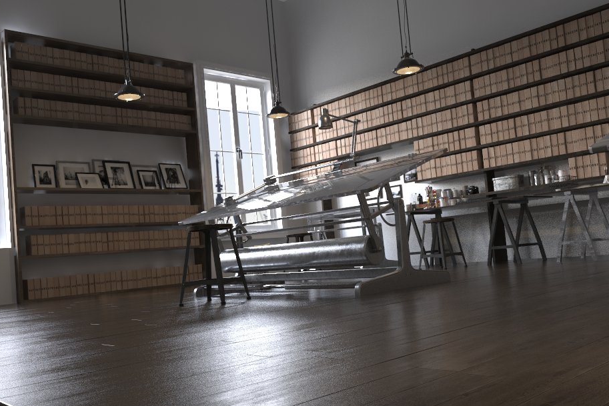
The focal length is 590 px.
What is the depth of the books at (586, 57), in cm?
592.4
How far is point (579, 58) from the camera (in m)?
5.945
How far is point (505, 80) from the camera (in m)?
6.528
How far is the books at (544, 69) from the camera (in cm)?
624.3
